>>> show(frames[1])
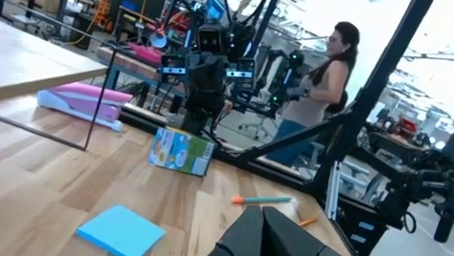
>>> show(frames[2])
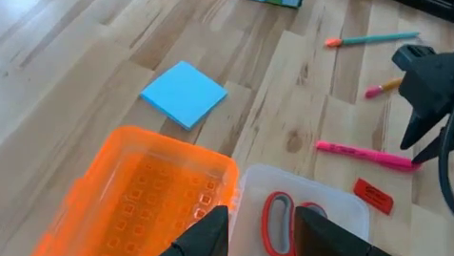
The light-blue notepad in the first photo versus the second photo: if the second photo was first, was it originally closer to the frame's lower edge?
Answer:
No.
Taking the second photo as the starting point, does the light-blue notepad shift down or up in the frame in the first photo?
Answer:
Down.
